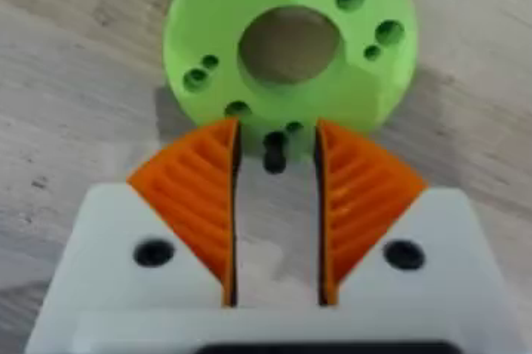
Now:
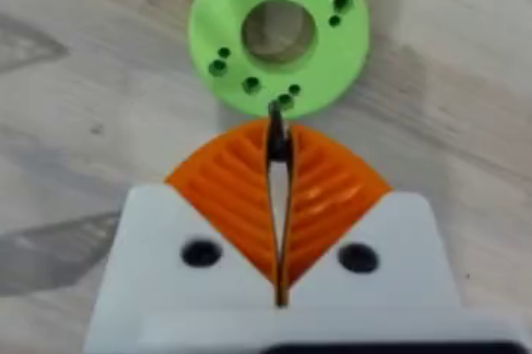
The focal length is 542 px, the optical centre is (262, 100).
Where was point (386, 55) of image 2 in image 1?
[421, 88]
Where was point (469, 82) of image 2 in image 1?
[527, 122]
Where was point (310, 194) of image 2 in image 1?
on the gripper
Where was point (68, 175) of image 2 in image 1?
[7, 236]
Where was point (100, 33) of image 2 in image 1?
[34, 62]
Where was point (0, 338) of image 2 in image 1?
out of view
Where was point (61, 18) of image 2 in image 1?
out of view
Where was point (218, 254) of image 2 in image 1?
on the gripper
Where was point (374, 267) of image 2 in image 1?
on the gripper
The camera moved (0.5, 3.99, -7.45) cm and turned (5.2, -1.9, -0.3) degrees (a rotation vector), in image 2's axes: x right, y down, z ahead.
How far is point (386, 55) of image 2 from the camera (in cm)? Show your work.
In image 1: (421, 88)
Lens distortion: small
With the camera's turn undone = (421, 88) rotated by (-5.2, 1.9, 0.3) degrees = (441, 138)
Parallax in y = 138 - 55 = 83 px
Pixels from centre = 138 - 100 = 38 px
Depth = (focal length * move down - pixels from centre * move ahead) / parallax = (542 * 3.99 - 38 * (-7.45)) / 83 = (2162.58 - (-283.1)) / 83 = 2445.68 / 83 = 29.5 cm
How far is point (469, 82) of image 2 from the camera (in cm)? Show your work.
In image 1: (527, 122)
Lens distortion: small
With the camera's turn undone = (527, 122) rotated by (-5.2, 1.9, 0.3) degrees = (552, 174)
Parallax in y = 174 - 82 = 92 px
Pixels from centre = 174 - 100 = 74 px
Depth = (focal length * move down - pixels from centre * move ahead) / parallax = (542 * 3.99 - 74 * (-7.45)) / 92 = (2162.58 - (-551.3)) / 92 = 2713.88 / 92 = 29.5 cm
